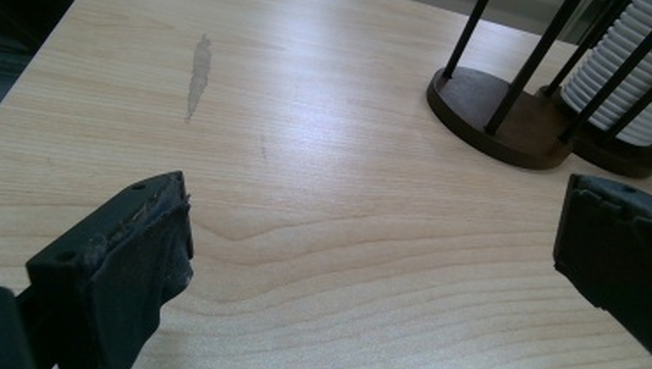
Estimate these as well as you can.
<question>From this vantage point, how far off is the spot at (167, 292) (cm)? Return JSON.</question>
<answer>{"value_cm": 8.1}</answer>
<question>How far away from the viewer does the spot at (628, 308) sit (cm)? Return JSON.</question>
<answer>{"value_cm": 7.4}</answer>
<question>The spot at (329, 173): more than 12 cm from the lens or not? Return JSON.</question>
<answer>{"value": true}</answer>
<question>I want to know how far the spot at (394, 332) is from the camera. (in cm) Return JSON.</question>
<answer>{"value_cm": 13.1}</answer>
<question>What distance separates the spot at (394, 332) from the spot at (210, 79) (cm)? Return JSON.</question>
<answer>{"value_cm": 15.9}</answer>
